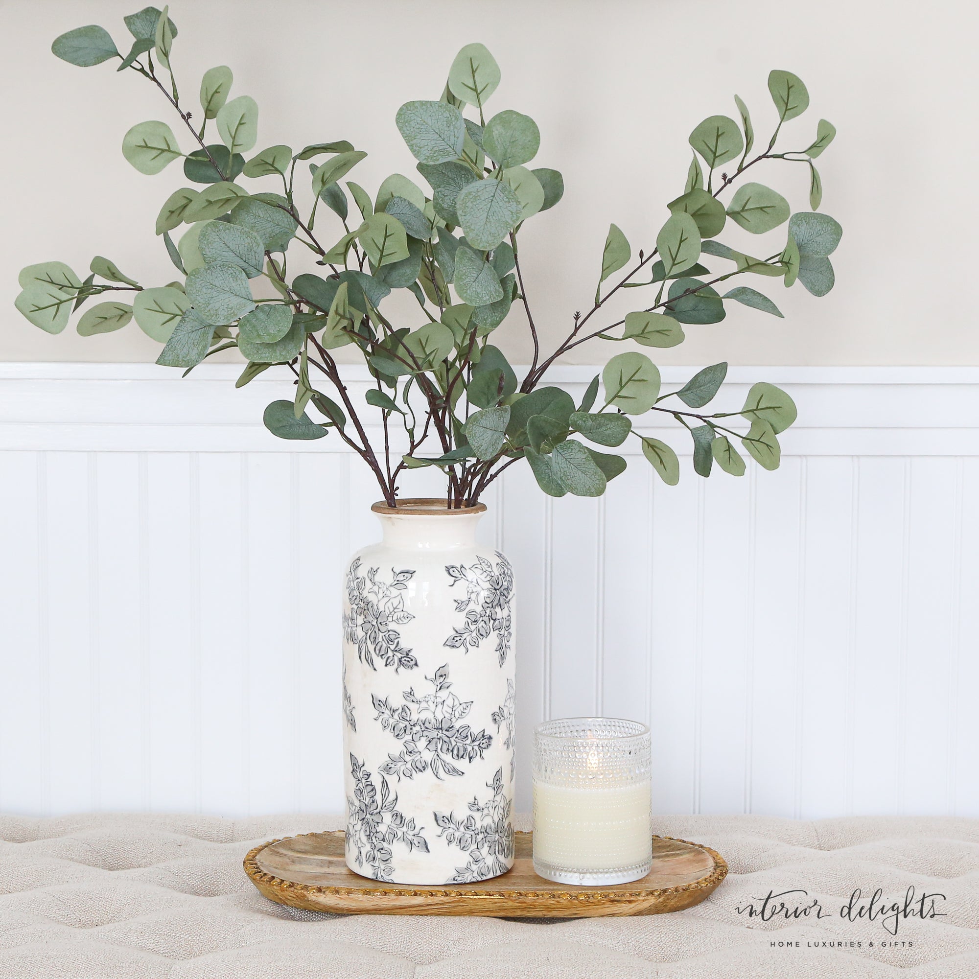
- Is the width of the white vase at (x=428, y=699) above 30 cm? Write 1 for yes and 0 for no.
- 0
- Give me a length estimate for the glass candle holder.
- around 13.2 cm
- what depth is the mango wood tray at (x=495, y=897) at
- around 106.0 cm
